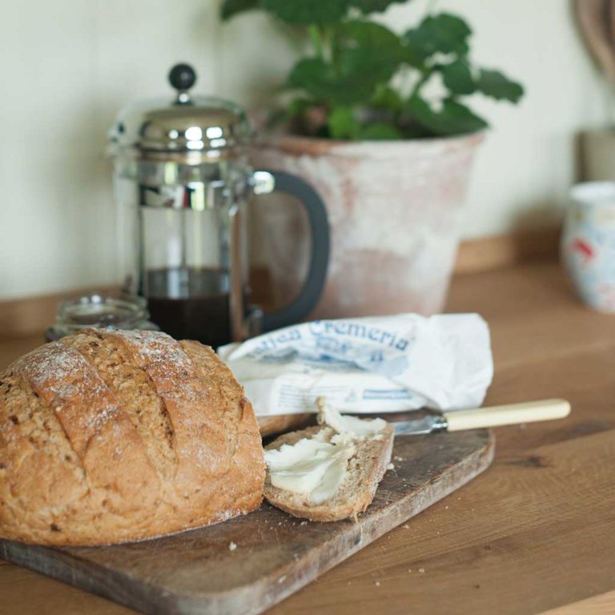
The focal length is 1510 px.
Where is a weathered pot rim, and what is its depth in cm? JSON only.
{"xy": [363, 146], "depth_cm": 127.2}
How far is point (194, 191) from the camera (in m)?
1.187
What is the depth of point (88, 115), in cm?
132.7
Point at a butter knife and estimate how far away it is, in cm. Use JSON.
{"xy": [482, 416], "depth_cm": 111.9}
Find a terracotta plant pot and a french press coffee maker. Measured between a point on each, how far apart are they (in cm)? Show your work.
Terracotta plant pot: pixel (371, 220), depth: about 130.5 cm
French press coffee maker: pixel (198, 215), depth: about 123.1 cm
Difference across the image: about 14.5 cm
Depth difference = 130.5 - 123.1 = 7.4 cm
Total distance = sqrt(difference across the image^2 + depth difference^2) = sqrt(14.5^2 + 7.4^2) = 16.3 cm
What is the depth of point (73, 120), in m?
1.320
